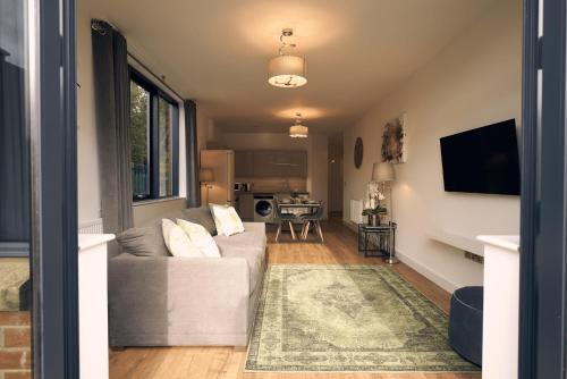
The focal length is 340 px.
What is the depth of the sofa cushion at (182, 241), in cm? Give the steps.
Edges: (162, 218), (193, 257)
Real size ≈ 38.0 cm
Size in the image = √((193 − 162)² + (257 − 218)²) = 50 px
Depth = focal length × real size ÷ size in the image = 340 × 38.0 ÷ 50 = 258.4 cm
